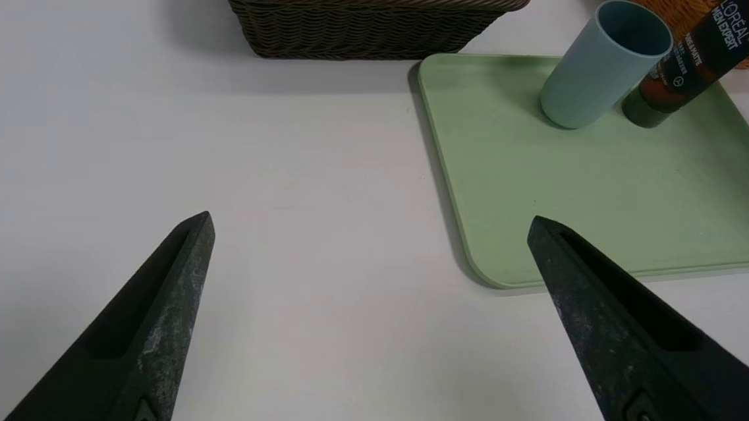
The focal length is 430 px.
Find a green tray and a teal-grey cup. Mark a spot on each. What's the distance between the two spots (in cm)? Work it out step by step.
Green tray: pixel (579, 197), depth: about 41.2 cm
Teal-grey cup: pixel (599, 66), depth: about 37.8 cm
Difference across the image: about 11.5 cm
Depth difference = 41.2 - 37.8 = 3.4 cm
Distance = sqrt(difference across the image^2 + depth difference^2) = sqrt(11.5^2 + 3.4^2) = 12.0 cm
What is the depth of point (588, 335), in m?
0.097
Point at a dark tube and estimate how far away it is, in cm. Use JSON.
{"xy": [685, 66], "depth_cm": 41.4}
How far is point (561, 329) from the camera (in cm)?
35.0
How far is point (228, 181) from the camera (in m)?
0.369
